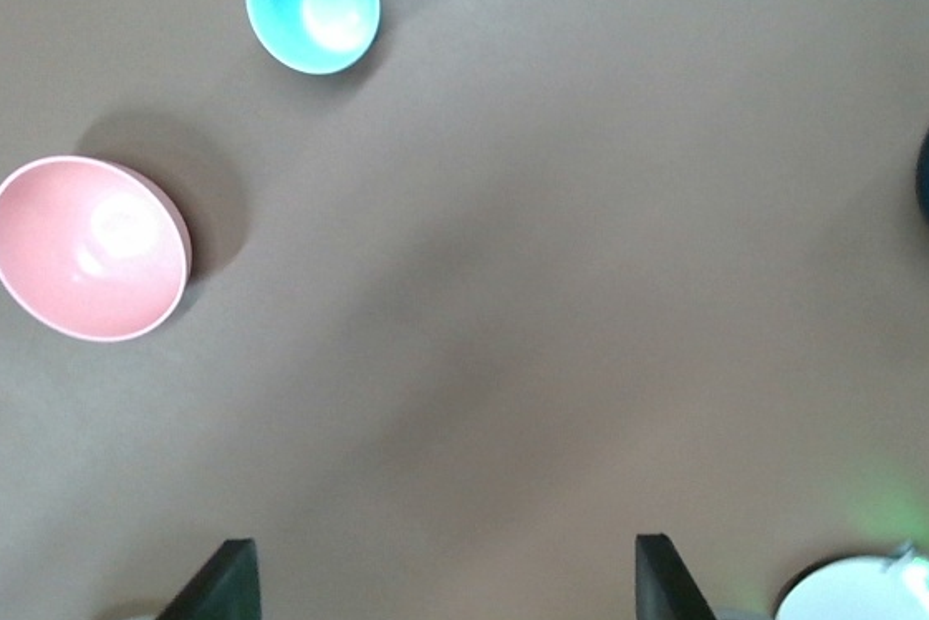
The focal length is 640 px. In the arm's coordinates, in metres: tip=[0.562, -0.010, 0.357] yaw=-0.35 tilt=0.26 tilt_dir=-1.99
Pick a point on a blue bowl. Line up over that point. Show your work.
Blue bowl: pixel (313, 7)
Spot straight below the gripper: (480, 216)
Error right in the picture ≈ -0.111 m
Error up in the picture ≈ 0.149 m
Picture right, in the arm's axes = (cos(yaw), sin(yaw)) = (cos(-0.35), sin(-0.35)) = (0.939, -0.343)
Picture up, in the arm's axes = (-sin(yaw), cos(yaw)) = (0.343, 0.939)
Move = error right × picture right + error up × picture up = -0.111 × (0.939, -0.343) + 0.149 × (0.343, 0.939) = (-0.053, 0.178) m
New position = tip + move = (0.562, -0.010) + (-0.053, 0.178) = (0.509, 0.168) m
Length of the move = √((-0.053)² + 0.178²) = 0.186 m
Lined up already (within 0.02 m)? 0.186 ≥ 0.02, so no
